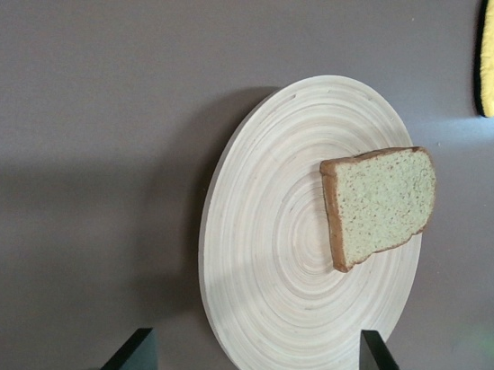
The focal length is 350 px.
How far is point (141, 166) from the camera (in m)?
0.25
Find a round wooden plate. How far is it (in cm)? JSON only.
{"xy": [288, 316], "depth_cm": 33.0}
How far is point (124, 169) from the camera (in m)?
0.24
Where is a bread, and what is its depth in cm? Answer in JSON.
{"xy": [378, 192], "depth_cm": 36.6}
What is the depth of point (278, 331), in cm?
31.8
